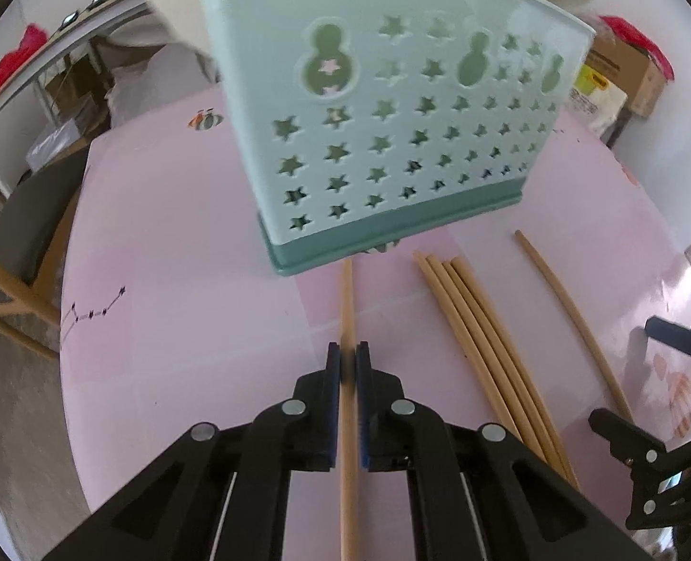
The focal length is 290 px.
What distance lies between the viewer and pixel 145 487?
42mm

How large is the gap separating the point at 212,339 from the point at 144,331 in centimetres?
4.3

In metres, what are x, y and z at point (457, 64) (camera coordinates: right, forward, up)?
(0.047, 0.092, 0.091)

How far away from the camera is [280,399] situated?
4.47 inches

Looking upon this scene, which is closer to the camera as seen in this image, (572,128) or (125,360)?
(125,360)

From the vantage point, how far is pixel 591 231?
0.16 m

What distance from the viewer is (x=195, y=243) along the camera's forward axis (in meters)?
0.16

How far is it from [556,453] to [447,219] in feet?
0.47

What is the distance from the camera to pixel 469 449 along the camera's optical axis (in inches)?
2.58

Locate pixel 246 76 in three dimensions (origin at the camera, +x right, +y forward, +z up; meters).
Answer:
(-0.032, 0.075, 0.067)

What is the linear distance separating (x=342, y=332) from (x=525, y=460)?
0.09 meters

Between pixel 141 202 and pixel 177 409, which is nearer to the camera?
pixel 177 409

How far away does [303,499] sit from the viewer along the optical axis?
93 millimetres

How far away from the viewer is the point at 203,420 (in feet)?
0.35

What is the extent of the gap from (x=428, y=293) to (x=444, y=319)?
0.62 inches

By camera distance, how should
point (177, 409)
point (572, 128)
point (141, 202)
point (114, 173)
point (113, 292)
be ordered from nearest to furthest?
1. point (177, 409)
2. point (113, 292)
3. point (141, 202)
4. point (114, 173)
5. point (572, 128)

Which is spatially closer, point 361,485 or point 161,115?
point 361,485

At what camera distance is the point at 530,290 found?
0.14 metres

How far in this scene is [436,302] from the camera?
138mm

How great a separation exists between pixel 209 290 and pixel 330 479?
0.345 ft

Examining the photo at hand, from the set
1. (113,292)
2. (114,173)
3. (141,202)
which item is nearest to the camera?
(113,292)

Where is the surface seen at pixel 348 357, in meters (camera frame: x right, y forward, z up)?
(0.001, 0.121, -0.032)
